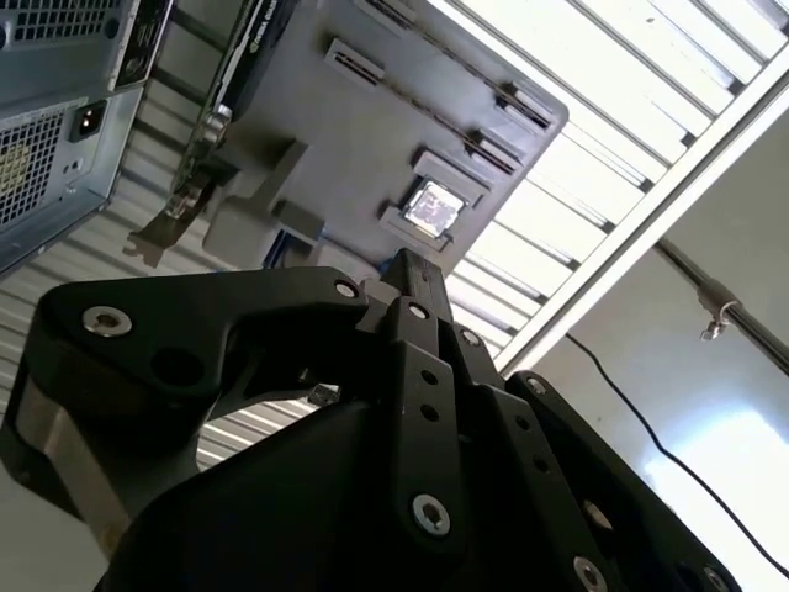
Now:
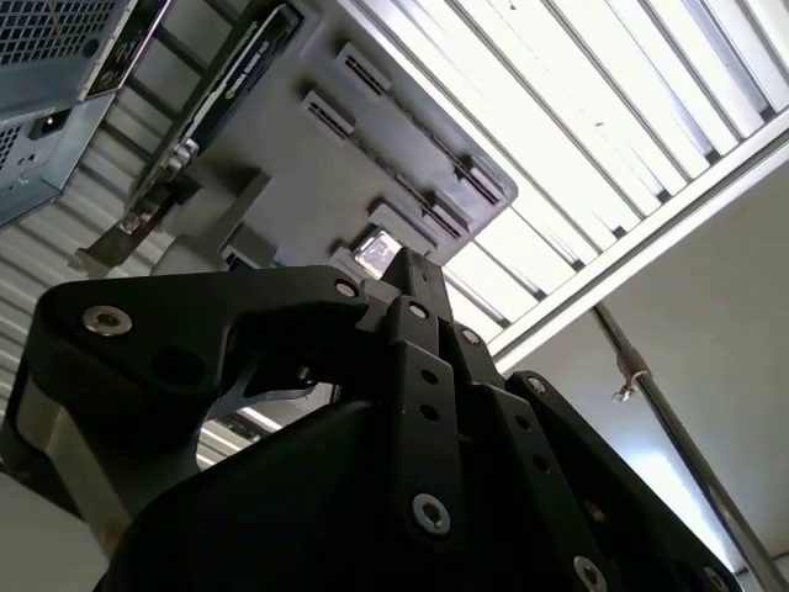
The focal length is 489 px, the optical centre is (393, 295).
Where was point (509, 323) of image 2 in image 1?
[578, 264]
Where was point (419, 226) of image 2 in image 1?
[467, 170]
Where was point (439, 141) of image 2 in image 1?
[476, 70]
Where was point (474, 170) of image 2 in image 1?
[518, 94]
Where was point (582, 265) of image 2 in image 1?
[651, 185]
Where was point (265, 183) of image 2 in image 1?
[301, 152]
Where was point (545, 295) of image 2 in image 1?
[613, 226]
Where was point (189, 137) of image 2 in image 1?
[220, 103]
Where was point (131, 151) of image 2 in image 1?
[167, 146]
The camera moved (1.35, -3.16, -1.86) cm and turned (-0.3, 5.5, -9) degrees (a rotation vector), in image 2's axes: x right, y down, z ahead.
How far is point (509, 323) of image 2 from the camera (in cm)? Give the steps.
Same point in image 1: (578, 264)
Lens distortion: small
With the camera's turn undone = (578, 264) rotated by (0.3, -5.5, 9) degrees = (529, 287)
Shift in y = 287 - 323 = -36 px
Pixels from centre = 287 - 295 = -8 px
Depth = (focal length * move down - pixels from centre * move ahead) / shift = (489 * (-3.16) - (-8) * (-1.86)) / (-36) = (-1545.24 - 14.88) / (-36) = -1560.12 / (-36) = 43.3 cm
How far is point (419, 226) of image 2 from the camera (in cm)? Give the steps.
Same point in image 1: (467, 170)
Lens distortion: small
With the camera's turn undone = (467, 170) rotated by (0.3, -5.5, 9) degrees = (438, 178)
Shift in y = 178 - 226 = -48 px
Pixels from centre = 178 - 295 = -117 px
Depth = (focal length * move down - pixels from centre * move ahead) / shift = (489 * (-3.16) - (-117) * (-1.86)) / (-48) = (-1545.24 - 217.62) / (-48) = -1762.86 / (-48) = 36.7 cm
